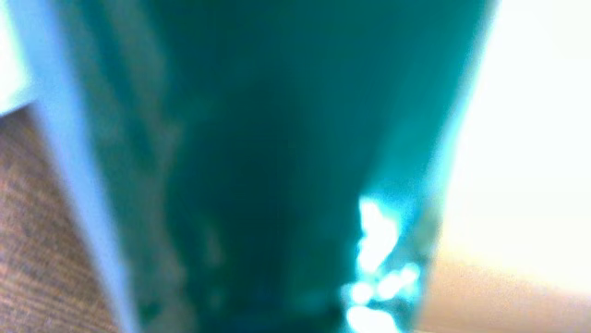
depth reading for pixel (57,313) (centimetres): 12.9
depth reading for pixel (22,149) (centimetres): 11.7
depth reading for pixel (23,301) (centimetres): 11.7
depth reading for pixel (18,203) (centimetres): 11.6
